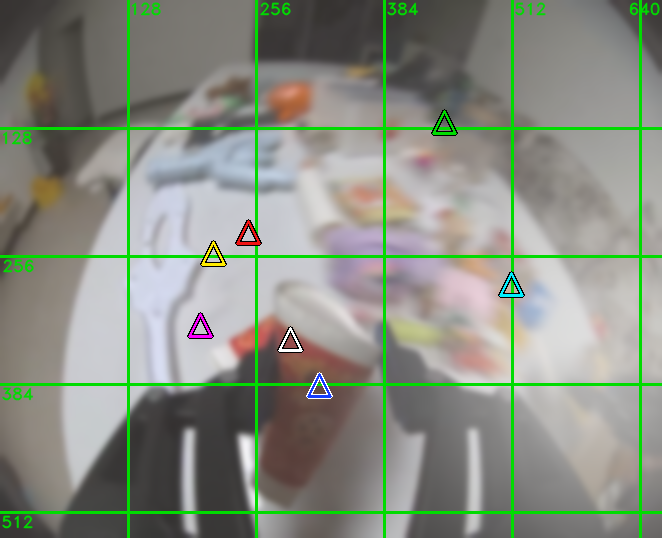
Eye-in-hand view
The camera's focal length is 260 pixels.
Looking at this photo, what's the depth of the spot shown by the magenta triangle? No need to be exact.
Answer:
about 207 mm
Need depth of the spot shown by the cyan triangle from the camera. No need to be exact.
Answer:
about 270 mm
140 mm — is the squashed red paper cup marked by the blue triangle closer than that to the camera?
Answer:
yes
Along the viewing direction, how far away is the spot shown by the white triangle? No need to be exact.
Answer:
about 81 mm
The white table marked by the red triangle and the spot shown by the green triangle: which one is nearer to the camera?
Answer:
the white table marked by the red triangle
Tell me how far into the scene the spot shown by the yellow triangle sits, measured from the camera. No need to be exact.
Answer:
about 253 mm
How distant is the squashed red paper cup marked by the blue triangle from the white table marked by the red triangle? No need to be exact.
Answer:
about 234 mm
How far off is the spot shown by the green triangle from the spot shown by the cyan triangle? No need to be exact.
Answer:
about 422 mm
